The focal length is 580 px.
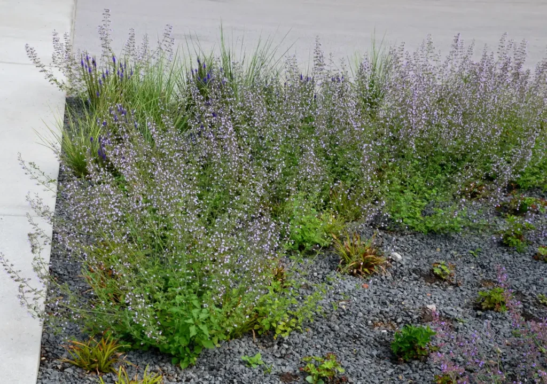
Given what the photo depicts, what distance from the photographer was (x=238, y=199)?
422 cm

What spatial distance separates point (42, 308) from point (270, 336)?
1.40 metres

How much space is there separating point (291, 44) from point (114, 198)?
20.5 feet

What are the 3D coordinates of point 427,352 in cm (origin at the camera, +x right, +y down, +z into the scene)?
(93, 97, 349)

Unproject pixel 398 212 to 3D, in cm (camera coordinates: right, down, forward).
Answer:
(107, 17, 494)

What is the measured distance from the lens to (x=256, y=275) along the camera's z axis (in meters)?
3.58

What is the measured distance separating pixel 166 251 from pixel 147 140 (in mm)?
1675

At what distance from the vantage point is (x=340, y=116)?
5465 millimetres

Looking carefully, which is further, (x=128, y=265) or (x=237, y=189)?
(x=237, y=189)

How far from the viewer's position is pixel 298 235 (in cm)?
436

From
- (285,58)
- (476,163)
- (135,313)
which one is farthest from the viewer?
(285,58)

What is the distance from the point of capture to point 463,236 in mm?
4781

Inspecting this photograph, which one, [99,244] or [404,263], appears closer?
[99,244]

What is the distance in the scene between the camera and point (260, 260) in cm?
369

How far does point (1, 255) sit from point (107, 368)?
980 millimetres

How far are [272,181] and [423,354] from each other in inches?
80.2

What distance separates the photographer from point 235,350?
348 cm

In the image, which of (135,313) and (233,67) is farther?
(233,67)

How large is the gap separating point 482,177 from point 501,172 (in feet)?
0.62

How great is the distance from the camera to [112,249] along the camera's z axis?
12.0ft

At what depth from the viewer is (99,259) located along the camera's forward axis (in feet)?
12.4

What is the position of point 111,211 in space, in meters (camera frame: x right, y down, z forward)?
(-1.07, 0.13, 3.82)

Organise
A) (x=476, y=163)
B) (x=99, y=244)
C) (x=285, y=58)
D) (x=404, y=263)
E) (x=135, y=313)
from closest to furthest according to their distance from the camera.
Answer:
1. (x=135, y=313)
2. (x=99, y=244)
3. (x=404, y=263)
4. (x=476, y=163)
5. (x=285, y=58)
